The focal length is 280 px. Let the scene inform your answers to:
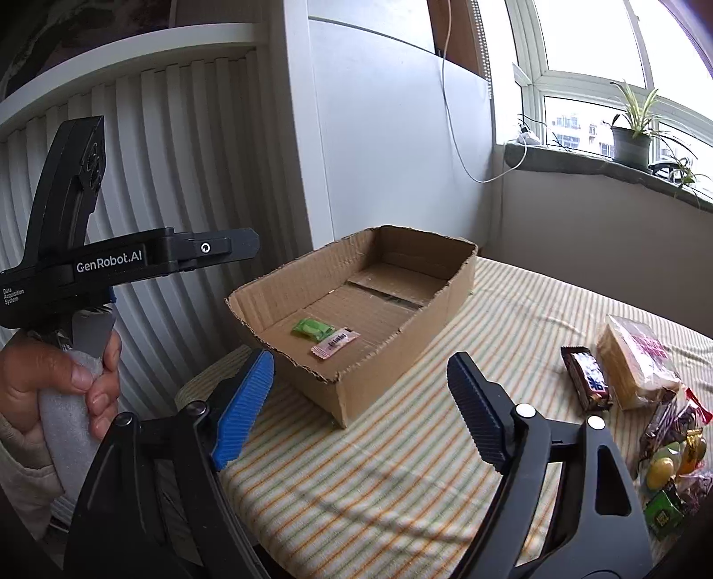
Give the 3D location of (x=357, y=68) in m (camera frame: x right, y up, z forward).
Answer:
(-0.001, 0.297, 0.298)

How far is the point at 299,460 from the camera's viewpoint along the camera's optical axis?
0.533 feet

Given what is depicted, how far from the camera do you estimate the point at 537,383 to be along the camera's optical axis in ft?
0.633

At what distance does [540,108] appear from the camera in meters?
0.965

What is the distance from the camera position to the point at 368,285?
36.4cm

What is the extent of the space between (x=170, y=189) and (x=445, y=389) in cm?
41.1

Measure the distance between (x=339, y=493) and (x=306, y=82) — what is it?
388 mm

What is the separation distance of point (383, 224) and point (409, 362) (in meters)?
0.260

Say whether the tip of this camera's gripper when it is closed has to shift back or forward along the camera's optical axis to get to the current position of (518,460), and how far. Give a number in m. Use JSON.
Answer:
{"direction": "back", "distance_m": 0.080}

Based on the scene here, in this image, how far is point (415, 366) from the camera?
0.778 ft

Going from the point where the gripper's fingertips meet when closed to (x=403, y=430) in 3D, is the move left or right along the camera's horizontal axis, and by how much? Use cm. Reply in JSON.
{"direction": "right", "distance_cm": 3.3}

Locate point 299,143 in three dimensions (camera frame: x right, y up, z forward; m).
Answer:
(-0.066, 0.156, 0.279)

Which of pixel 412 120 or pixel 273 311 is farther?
pixel 412 120

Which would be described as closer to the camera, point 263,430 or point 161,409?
point 263,430

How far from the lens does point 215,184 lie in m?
0.347

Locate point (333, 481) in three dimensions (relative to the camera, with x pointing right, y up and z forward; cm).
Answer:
(-1.6, -13.3, 14.7)

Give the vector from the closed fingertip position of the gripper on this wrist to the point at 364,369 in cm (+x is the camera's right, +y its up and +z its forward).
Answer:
(0.4, -2.1, 4.4)

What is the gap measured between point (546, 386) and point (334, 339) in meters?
0.208

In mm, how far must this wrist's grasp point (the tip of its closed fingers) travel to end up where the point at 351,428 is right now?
95

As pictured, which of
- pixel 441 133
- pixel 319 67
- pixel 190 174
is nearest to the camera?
pixel 319 67

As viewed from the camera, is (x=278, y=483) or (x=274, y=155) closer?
(x=278, y=483)

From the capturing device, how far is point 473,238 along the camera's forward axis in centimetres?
71.5

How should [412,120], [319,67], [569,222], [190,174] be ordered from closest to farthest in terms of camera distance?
1. [319,67]
2. [190,174]
3. [412,120]
4. [569,222]

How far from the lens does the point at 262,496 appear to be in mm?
134

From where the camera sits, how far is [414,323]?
0.673 feet

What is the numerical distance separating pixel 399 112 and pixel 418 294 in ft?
0.964

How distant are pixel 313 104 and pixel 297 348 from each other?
0.276m
